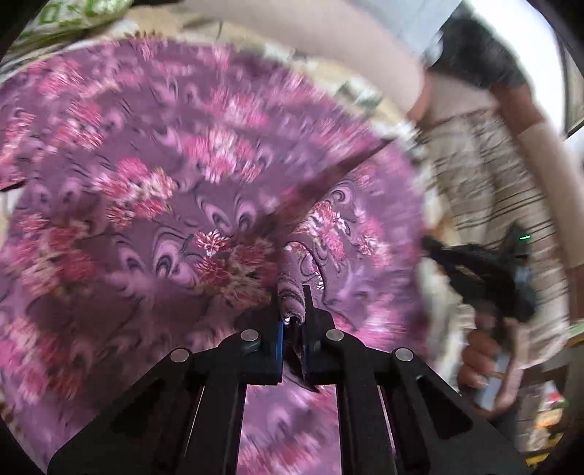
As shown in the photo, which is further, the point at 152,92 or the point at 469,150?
the point at 469,150

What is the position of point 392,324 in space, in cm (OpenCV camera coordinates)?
(11.3, 9.3, 21.4)

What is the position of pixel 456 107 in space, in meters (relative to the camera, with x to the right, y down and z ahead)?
(0.547, -0.430, 0.480)

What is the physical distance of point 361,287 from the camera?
20.6cm

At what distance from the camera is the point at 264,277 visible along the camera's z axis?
6.50 inches

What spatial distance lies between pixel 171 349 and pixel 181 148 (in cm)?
15.0

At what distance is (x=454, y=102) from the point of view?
48.3 centimetres

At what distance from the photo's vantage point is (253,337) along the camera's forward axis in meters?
0.076

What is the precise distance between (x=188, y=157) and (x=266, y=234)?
9.1 centimetres

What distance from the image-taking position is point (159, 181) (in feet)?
0.472

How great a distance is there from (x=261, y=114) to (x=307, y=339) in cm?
23.1

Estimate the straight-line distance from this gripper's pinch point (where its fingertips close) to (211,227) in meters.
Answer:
0.076

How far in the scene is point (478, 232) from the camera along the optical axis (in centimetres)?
43.2

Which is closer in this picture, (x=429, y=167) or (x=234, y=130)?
(x=234, y=130)

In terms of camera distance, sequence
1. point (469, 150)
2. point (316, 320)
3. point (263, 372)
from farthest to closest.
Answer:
point (469, 150), point (316, 320), point (263, 372)

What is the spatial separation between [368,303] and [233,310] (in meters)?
0.133

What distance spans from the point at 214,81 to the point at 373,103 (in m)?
0.381

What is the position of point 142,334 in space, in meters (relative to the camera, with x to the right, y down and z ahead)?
(-0.088, 0.057, 0.105)

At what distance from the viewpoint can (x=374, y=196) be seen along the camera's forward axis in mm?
258

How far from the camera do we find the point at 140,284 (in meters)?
0.117

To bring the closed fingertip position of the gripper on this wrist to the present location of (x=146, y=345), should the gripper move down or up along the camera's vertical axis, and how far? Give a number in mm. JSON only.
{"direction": "down", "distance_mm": 29}

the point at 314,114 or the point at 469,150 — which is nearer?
the point at 314,114

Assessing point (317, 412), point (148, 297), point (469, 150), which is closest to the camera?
point (148, 297)

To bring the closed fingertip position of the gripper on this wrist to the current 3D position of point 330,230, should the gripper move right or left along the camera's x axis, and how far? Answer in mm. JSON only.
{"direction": "right", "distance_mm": 38}

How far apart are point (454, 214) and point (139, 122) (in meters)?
0.650

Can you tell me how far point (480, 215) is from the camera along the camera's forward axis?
433 millimetres

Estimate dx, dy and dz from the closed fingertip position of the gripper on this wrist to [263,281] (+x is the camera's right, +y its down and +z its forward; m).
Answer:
(-0.019, -0.003, 0.033)
